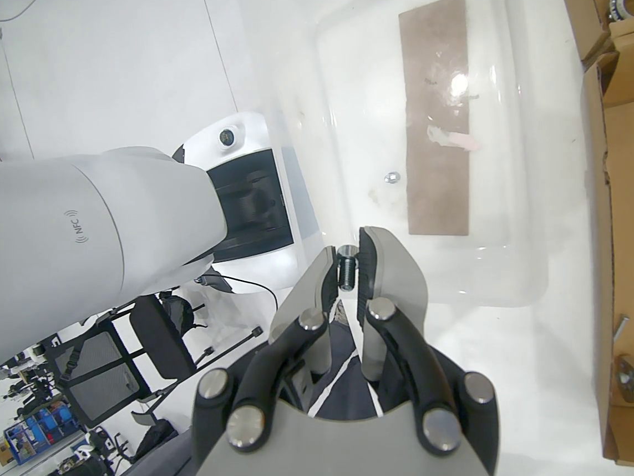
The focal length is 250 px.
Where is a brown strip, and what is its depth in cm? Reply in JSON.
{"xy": [434, 45], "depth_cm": 23.0}
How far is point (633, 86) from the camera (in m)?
0.168
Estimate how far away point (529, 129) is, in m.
0.219
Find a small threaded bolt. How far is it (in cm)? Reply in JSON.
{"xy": [348, 251], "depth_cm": 12.0}
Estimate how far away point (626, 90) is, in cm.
17.2
